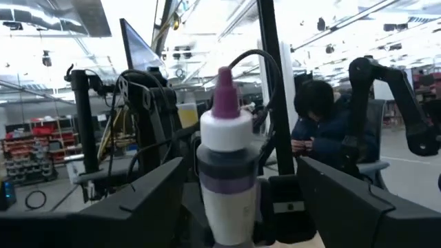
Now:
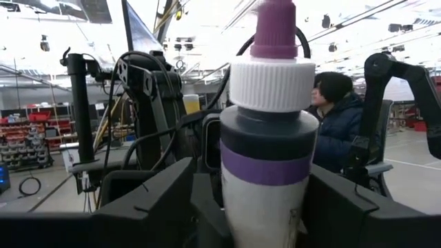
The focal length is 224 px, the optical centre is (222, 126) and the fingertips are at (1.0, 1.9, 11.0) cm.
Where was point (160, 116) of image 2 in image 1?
[158, 128]
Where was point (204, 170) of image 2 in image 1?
[194, 178]
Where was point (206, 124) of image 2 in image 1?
[194, 141]
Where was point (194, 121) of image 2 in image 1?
[187, 135]
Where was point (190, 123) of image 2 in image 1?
[183, 137]
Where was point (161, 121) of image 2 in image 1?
[159, 133]
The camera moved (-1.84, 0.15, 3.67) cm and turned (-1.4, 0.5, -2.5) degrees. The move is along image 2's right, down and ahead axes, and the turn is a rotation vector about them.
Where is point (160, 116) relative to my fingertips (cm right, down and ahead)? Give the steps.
Same point in image 1: (158, 128)
Lens distortion: small
With the camera's turn undone = (158, 128) rotated by (1.4, -0.5, 2.5) degrees = (156, 120)
Shift in x = 156 - 160 = -4 px, too small to triangulate
Depth: about 32.8 cm
Right of the camera = (x - centre x) * depth / focal length = (160 - 222) * 32.8 / 224 = -9.1 cm
Down from the camera = (y - centre y) * depth / focal length = (116 - 126) * 32.8 / 224 = -1.5 cm
From the fingertips = (right, down, depth) - fingertips = (-9.1, -1.5, 32.8) - (1.0, 1.9, 11.0) = (-10.1, -3.4, 21.8) cm
Between the fingers? no
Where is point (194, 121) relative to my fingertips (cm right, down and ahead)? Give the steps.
Same point in image 1: (187, 135)
Lens distortion: small
With the camera's turn undone = (187, 135) rotated by (1.4, -0.5, 2.5) degrees = (185, 128)
Shift in x = 185 - 194 = -9 px, too small to triangulate
Depth: about 25.6 cm
Right of the camera = (x - centre x) * depth / focal length = (194 - 222) * 25.6 / 224 = -3.2 cm
Down from the camera = (y - centre y) * depth / focal length = (121 - 126) * 25.6 / 224 = -0.6 cm
From the fingertips = (right, down, depth) - fingertips = (-3.2, -0.6, 25.6) - (1.0, 1.9, 11.0) = (-4.2, -2.5, 14.6) cm
Between the fingers? no
